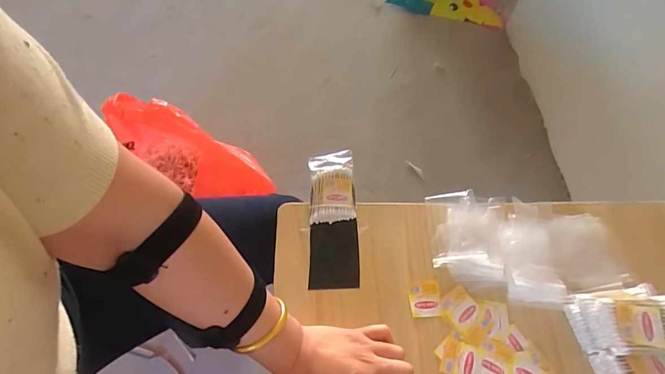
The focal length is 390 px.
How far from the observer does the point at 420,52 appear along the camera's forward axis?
1388mm

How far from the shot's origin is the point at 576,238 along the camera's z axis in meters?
0.521

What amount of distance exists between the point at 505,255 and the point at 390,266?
144 millimetres

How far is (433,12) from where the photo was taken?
4.964ft

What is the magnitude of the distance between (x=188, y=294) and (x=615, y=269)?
1.668ft

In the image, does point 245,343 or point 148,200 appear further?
point 245,343

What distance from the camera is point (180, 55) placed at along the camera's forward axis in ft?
5.024

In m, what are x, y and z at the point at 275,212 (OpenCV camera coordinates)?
(-0.080, 0.036, 0.551)

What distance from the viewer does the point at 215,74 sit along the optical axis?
1.494 metres

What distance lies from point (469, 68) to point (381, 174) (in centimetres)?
51.6

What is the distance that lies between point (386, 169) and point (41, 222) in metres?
1.021

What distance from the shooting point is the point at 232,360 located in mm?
921

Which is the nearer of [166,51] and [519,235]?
[519,235]

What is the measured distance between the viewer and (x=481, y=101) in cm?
126.0

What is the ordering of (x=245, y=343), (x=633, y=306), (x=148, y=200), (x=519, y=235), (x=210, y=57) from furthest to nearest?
(x=210, y=57) → (x=519, y=235) → (x=633, y=306) → (x=245, y=343) → (x=148, y=200)

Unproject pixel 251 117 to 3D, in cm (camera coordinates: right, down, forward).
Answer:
(-29.3, -25.2, 142.3)

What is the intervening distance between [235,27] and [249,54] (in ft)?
0.351

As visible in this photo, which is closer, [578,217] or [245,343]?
[245,343]

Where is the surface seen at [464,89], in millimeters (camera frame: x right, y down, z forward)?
(436, -321, 1297)

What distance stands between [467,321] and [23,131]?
45.5cm

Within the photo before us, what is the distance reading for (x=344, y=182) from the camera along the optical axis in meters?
0.546

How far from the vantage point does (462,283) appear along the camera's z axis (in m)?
0.489

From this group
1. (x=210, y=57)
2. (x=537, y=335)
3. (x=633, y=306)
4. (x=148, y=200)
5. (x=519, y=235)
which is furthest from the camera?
(x=210, y=57)
